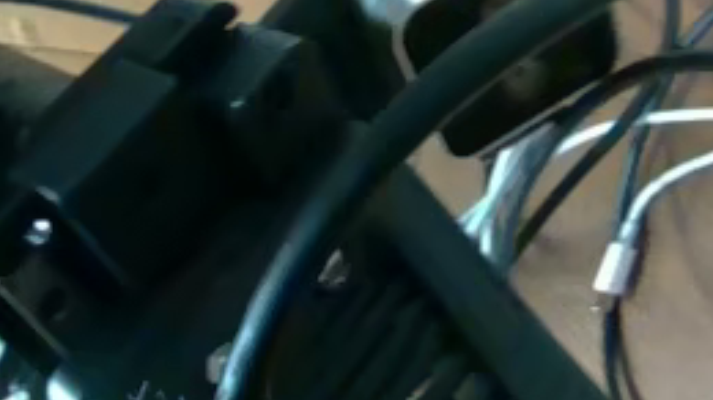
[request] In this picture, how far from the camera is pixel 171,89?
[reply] Roughly 0.129 m
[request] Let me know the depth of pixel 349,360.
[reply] Roughly 0.127 m
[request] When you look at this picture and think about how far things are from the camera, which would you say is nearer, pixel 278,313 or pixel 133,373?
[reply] Pixel 278,313
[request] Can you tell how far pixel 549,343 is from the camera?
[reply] Roughly 0.126 m
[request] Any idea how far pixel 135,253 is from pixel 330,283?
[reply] Roughly 0.029 m
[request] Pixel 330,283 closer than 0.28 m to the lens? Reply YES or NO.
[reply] YES
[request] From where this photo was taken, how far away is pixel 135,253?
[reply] Roughly 0.129 m
